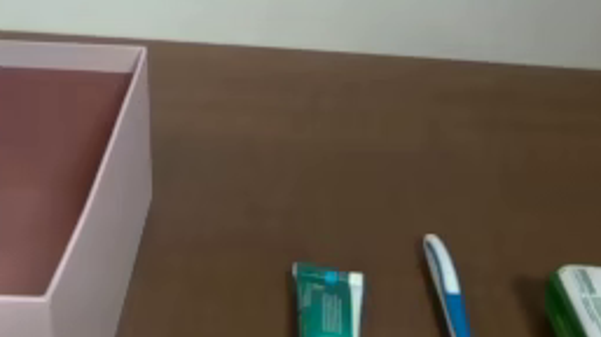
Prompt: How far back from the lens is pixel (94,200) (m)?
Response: About 0.275 m.

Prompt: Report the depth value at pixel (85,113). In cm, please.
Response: It's about 39.9 cm away.

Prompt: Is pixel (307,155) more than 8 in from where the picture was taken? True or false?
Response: true

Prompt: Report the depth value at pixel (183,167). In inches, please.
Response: I'd say 18.2 in.

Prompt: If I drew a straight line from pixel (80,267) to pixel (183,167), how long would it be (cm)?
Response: That's roughly 20.6 cm.

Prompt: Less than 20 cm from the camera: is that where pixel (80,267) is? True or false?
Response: false

